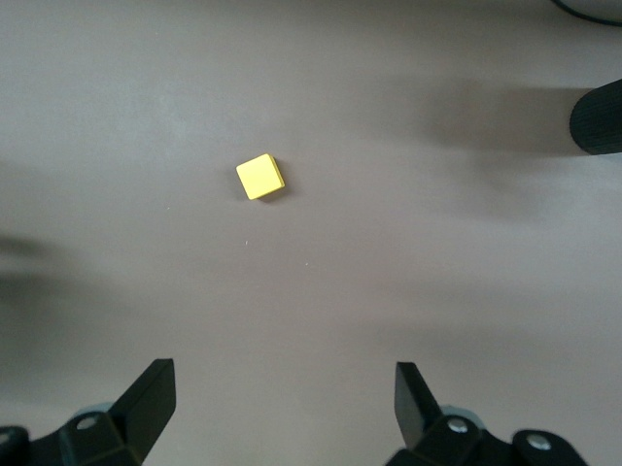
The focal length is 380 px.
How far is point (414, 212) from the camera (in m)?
0.565
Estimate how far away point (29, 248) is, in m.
0.588
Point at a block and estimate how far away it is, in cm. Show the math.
Position in the image: (259, 175)
Opposite edges: (242, 184), (278, 169)
Apparent size = √((278 - 242)² + (184 - 169)²) = 39 px
Real size ≈ 5.3 cm
Distance from the camera = focal length × real size / apparent size = 380 × 5.3 / 39 = 51.6 cm
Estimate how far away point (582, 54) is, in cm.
52.9
